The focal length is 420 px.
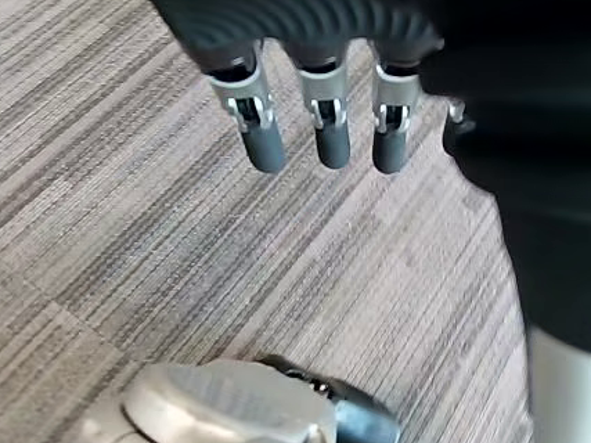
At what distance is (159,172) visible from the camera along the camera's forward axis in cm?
54.1

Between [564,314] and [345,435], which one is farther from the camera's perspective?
[345,435]

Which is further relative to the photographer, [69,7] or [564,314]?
[69,7]

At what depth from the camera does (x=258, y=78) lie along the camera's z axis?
137mm

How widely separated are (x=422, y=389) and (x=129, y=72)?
0.555 m

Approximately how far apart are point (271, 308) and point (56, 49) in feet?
1.393

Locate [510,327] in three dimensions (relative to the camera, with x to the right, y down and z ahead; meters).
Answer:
(0.297, 0.148, 0.552)

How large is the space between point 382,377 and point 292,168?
295 mm

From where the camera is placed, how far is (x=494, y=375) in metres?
0.538

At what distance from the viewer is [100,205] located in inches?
20.43

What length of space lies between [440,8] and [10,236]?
1.800ft

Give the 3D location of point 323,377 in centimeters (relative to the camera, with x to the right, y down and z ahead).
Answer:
(3.4, 18.2, 49.8)

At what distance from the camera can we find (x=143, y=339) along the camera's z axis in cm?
48.5

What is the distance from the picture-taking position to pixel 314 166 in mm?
579

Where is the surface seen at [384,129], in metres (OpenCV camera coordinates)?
(0.037, -0.039, 0.171)

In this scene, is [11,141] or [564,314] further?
[11,141]

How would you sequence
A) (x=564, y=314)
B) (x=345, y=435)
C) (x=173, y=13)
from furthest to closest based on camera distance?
1. (x=345, y=435)
2. (x=173, y=13)
3. (x=564, y=314)

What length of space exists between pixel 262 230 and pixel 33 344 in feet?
0.843

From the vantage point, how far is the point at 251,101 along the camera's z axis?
0.149 metres

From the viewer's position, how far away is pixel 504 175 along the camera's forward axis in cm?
6.1

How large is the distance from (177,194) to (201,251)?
3.02 inches

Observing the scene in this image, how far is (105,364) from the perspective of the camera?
0.473 m

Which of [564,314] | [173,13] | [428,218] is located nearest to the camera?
[564,314]
